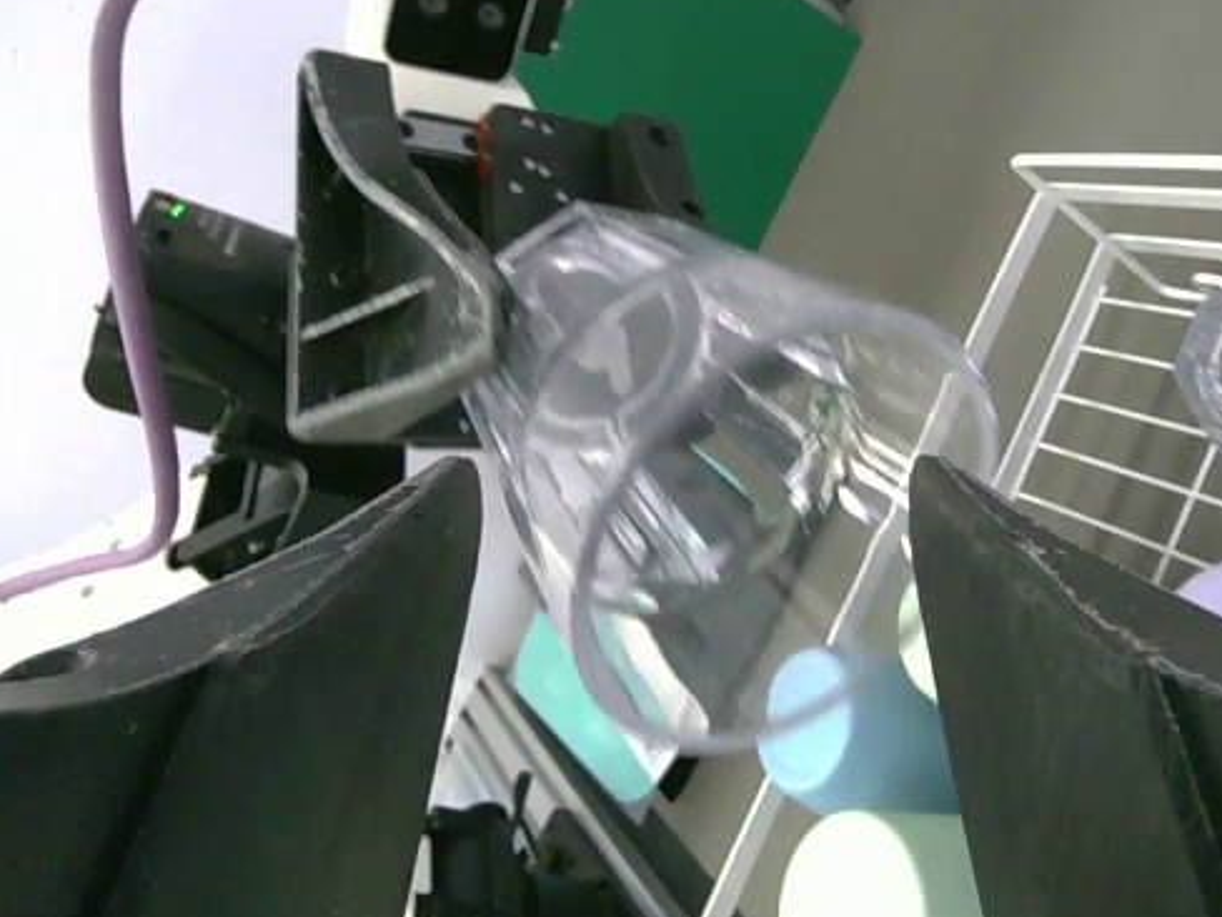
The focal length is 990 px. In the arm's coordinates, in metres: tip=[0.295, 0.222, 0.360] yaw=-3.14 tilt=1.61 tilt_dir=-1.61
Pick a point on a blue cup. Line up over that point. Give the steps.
Blue cup: at (872, 752)
Going straight down, the gripper lands at: (694, 474)
Gap right in the image ≈ -0.134 m, ignoring height (the point only appears right of the landing spot because of the viewpoint)
Gap up in the image ≈ 0.046 m, ignoring height (the point only appears below the landing spot because of the viewpoint)
Image right, in the arm's axes = (cos(yaw), sin(yaw)) = (cos(-3.14), sin(-3.14)) = (-1.000, -0.002)
Image up, in the arm's axes = (-sin(yaw), cos(yaw)) = (0.002, -1.000)
Move = gap right · image right + gap up · image up = -0.134 · (-1.000, -0.002) + 0.046 · (0.002, -1.000) = (0.134, -0.046) m
Target = tip + move = (0.295, 0.222) + (0.134, -0.046) = (0.429, 0.176) m
Length of the move = √(0.134² + (-0.046)²) = 0.142 m
Lined up already (within 0.02 m)? 0.142 ≥ 0.02, so no
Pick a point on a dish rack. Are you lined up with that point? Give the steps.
Dish rack: at (1105, 459)
Going straight down, the gripper lands at: (694, 474)
Gap right in the image ≈ -0.068 m, ignoring height (the point only appears right of the landing spot because of the viewpoint)
Gap up in the image ≈ 0.207 m
Image right, in the arm's axes = (cos(yaw), sin(yaw)) = (cos(-3.14), sin(-3.14)) = (-1.000, -0.002)
Image up, in the arm's axes = (-sin(yaw), cos(yaw)) = (0.002, -1.000)
Move = gap right · image right + gap up · image up = -0.068 · (-1.000, -0.002) + 0.207 · (0.002, -1.000) = (0.068, -0.207) m
Target = tip + move = (0.295, 0.222) + (0.068, -0.207) = (0.363, 0.015) m
Length of the move = √(0.068² + (-0.207)²) = 0.218 m
Lined up (within 0.02 m)? 0.218 ≥ 0.02, so no
